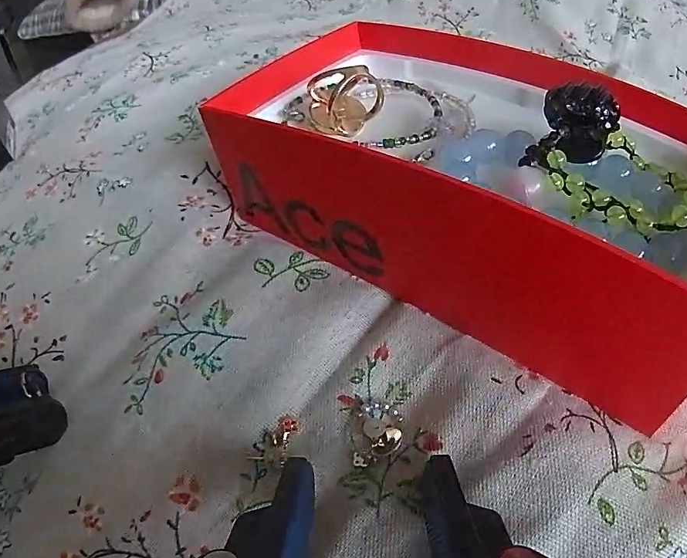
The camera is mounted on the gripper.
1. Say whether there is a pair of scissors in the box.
No, there are no scissors visible in the box.
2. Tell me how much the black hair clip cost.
Can't tell from the photo.
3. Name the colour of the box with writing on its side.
The box with writing on its side is red.
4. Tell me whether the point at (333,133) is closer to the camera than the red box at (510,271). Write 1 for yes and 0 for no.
0
